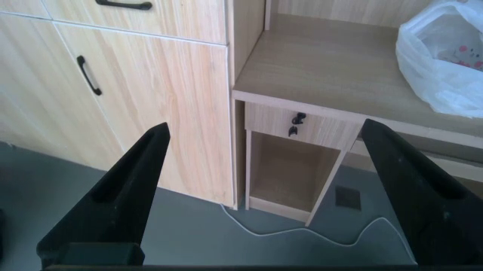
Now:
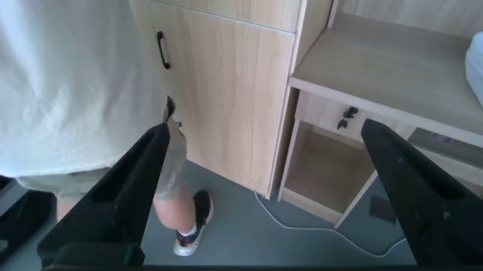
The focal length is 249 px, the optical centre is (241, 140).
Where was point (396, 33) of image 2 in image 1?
[332, 29]
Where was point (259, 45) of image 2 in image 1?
[193, 61]
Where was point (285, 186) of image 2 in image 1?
[251, 195]
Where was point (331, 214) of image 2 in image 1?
[300, 214]
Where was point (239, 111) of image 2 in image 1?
[187, 129]
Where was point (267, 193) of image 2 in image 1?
[234, 204]
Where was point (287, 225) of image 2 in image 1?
[259, 233]
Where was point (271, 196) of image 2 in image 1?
[238, 206]
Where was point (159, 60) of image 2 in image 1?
[87, 86]
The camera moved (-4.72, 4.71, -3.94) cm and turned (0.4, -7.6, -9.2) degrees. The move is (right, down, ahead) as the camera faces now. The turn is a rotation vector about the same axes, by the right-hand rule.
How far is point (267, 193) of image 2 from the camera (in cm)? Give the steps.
In image 1: (234, 204)
Lens distortion: small
With the camera's turn undone = (234, 204) rotated by (-0.4, 7.6, 9.2) degrees = (257, 207)
Shift in y = 207 − 193 = 14 px
Pixels from centre = 207 − 140 = 67 px
Depth = (focal length × move down − pixels from centre × move ahead) / shift = (249 × 4.71 − 67 × (-3.94)) / 14 = (1172.79 − (-263.98)) / 14 = 1436.77 / 14 = 102.6 cm
